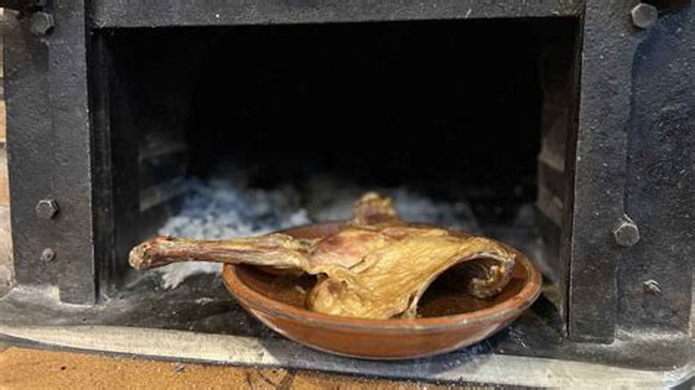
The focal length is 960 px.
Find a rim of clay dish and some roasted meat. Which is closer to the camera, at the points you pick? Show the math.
Rim of clay dish: pixel (390, 323), depth ~ 85.4 cm
Roasted meat: pixel (354, 260), depth ~ 99.4 cm
Depths: 85.4 < 99.4
Closer to the camera: rim of clay dish
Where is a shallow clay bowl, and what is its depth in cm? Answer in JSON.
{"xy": [381, 335], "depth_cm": 85.6}
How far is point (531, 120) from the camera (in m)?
1.33
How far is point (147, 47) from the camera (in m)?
1.15
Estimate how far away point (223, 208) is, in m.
1.33
